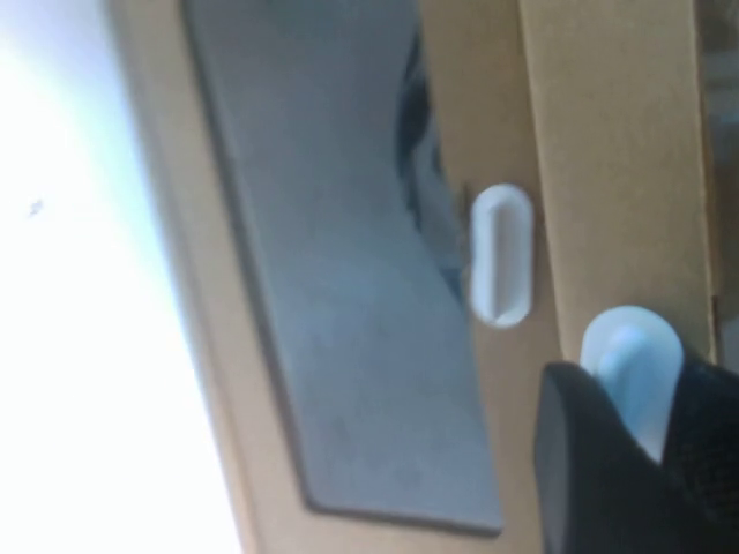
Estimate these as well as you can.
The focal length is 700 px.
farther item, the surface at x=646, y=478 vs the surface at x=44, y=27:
The surface at x=44, y=27.
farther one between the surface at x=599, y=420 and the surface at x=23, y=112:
The surface at x=23, y=112.
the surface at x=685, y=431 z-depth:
10.7 cm.
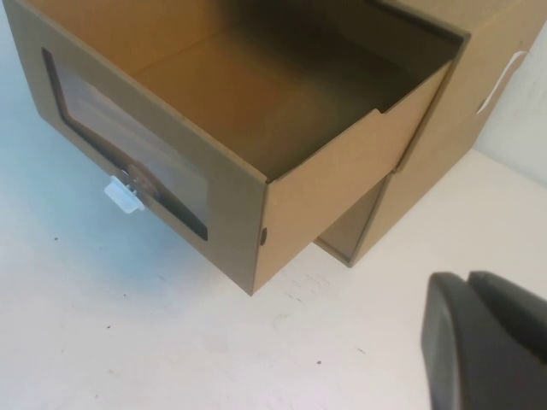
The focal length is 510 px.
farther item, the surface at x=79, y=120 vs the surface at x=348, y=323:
The surface at x=348, y=323.
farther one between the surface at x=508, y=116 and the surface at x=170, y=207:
The surface at x=508, y=116.
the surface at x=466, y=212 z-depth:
69.4 cm.
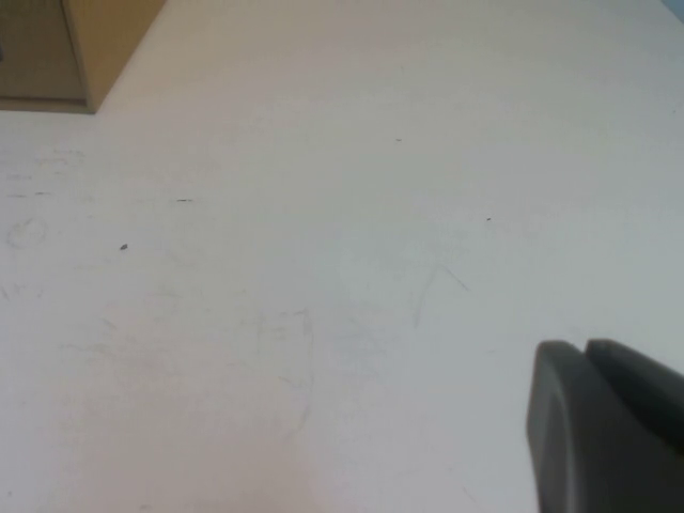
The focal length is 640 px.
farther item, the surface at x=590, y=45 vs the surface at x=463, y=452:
The surface at x=590, y=45.
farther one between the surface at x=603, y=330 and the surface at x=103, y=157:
The surface at x=103, y=157.
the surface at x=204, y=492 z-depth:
23.3 cm.
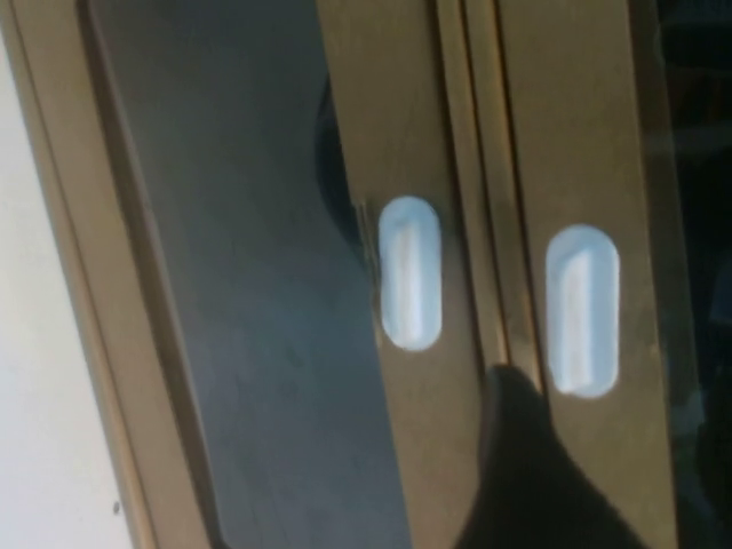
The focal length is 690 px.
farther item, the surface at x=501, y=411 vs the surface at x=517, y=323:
The surface at x=517, y=323.
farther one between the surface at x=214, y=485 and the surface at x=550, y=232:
The surface at x=214, y=485.
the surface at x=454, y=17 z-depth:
15.0 cm.
